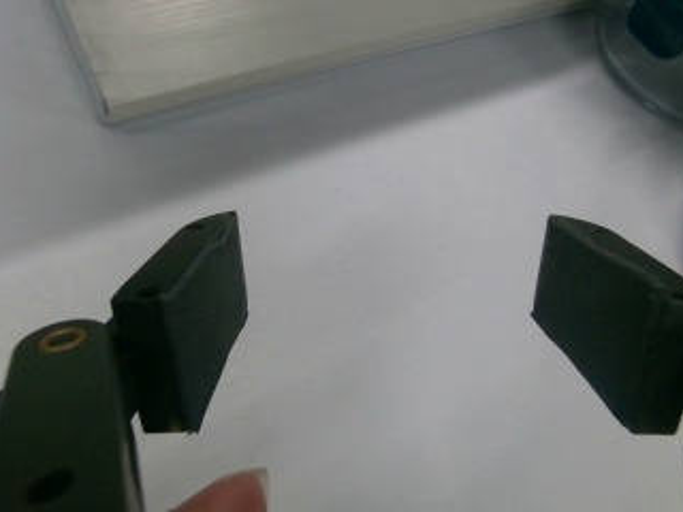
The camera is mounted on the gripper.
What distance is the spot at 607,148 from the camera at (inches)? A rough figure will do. 10 inches
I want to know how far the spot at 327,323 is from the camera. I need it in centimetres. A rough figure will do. 18 centimetres
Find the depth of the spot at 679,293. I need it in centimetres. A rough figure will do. 7 centimetres
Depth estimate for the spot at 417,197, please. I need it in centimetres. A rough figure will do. 22 centimetres
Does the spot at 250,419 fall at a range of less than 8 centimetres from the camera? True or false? False
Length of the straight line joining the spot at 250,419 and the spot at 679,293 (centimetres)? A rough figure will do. 14 centimetres
